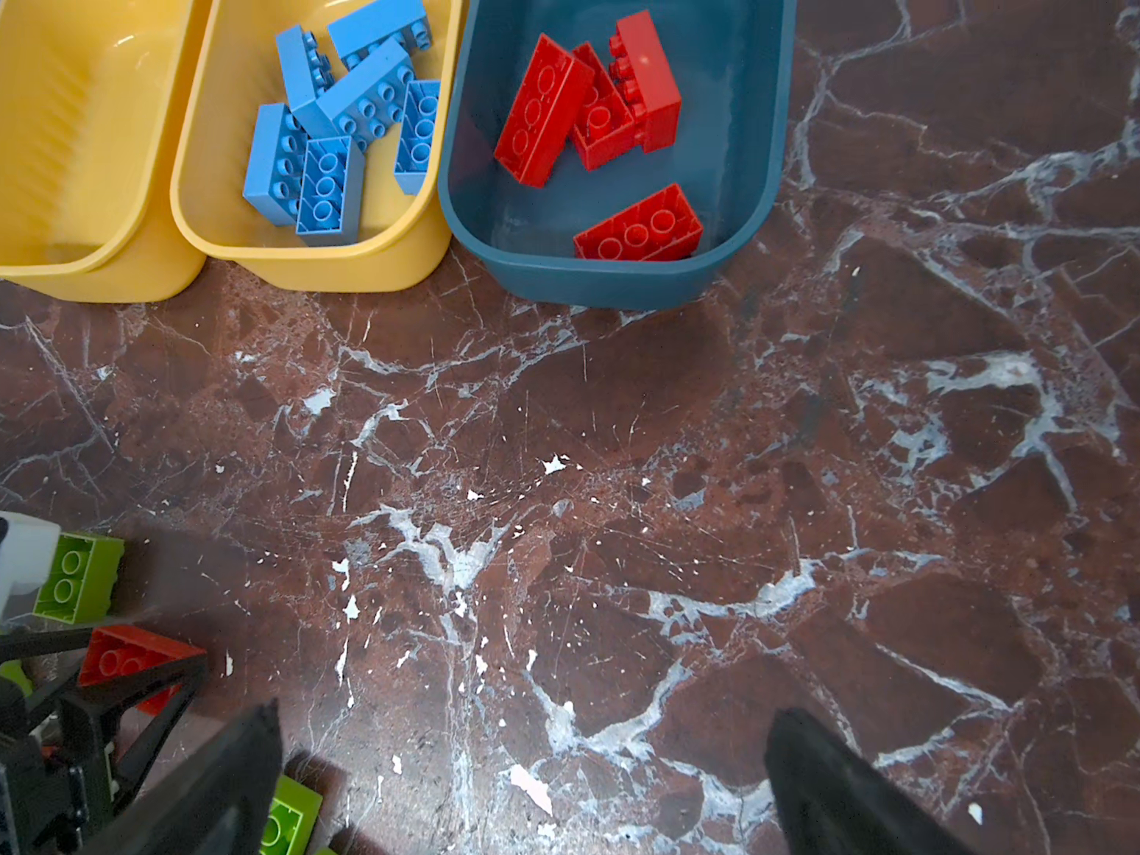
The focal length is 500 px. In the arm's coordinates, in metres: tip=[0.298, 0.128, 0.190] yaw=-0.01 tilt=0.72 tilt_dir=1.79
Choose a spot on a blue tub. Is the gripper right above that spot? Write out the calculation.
Blue tub: pixel (756, 115)
Where the gripper would land: (576, 626)
Gap right in the image ≈ 0.106 m
Gap up in the image ≈ 0.243 m
Image right, in the arm's axes = (cos(yaw), sin(yaw)) = (cos(-0.01), sin(-0.01)) = (1.000, -0.010)
Image up, in the arm's axes = (-sin(yaw), cos(yaw)) = (0.010, 1.000)
Move = gap right × image right + gap up × image up = 0.106 × (1.000, -0.010) + 0.243 × (0.010, 1.000) = (0.108, 0.242) m
New position = tip + move = (0.298, 0.128) + (0.108, 0.242) = (0.406, 0.370) m
Distance to move = √(0.108² + 0.242²) = 0.265 m
Lined up (within 0.02 m)? 0.265 ≥ 0.02, so no
